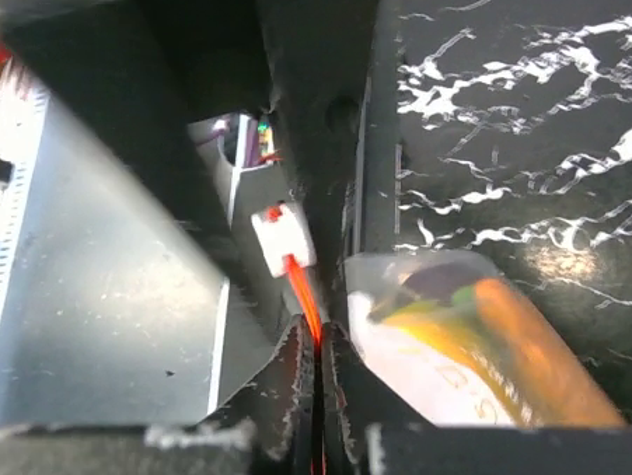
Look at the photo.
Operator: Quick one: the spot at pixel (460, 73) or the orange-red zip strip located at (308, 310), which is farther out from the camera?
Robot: The spot at pixel (460, 73)
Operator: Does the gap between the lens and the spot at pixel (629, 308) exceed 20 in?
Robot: No
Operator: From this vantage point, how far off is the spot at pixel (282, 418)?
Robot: 3.2 in
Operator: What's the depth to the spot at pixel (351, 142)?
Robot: 4.7 in
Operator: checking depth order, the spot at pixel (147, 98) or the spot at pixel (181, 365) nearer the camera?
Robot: The spot at pixel (147, 98)
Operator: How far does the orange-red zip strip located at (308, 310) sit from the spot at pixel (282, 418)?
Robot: 2.2 in
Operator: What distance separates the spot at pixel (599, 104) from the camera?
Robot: 16.0 in
